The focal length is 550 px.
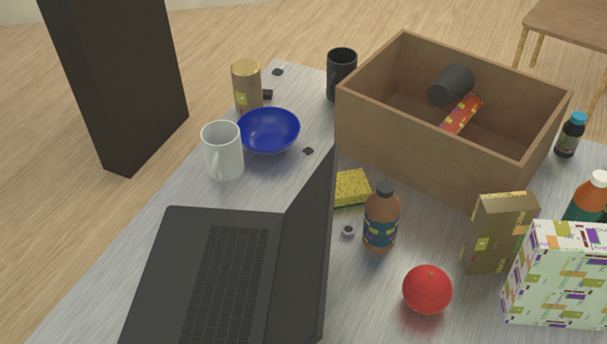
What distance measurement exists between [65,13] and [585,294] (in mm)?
1764

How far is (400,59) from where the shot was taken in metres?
1.267

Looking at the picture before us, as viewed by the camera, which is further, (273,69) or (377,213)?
(273,69)

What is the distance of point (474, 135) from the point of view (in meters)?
1.221

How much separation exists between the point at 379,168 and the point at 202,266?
416 mm

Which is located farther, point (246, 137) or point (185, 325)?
point (246, 137)

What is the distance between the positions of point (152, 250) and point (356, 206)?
1.303 ft

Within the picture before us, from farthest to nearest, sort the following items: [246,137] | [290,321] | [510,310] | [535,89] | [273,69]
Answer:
[273,69], [246,137], [535,89], [510,310], [290,321]

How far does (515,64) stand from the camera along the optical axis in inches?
101.53

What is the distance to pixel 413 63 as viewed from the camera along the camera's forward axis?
125.0 cm

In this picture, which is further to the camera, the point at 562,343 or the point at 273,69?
the point at 273,69

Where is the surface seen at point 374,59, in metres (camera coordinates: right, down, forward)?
(0.147, -0.236, 1.150)

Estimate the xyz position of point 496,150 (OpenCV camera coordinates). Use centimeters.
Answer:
(41.7, -4.7, 118.8)

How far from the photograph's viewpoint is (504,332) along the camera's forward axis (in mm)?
897

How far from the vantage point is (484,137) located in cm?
121.6

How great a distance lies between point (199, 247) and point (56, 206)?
158.3 cm

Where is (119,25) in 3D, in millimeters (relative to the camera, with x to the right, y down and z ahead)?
(-697, -554, 2081)

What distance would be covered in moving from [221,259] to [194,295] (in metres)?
0.085

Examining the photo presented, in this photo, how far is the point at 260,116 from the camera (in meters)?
1.241

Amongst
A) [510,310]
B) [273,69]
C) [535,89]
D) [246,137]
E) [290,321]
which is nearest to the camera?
[290,321]

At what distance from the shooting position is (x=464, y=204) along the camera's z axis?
1054 mm

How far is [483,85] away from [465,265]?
0.414 m

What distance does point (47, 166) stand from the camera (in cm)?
250.9
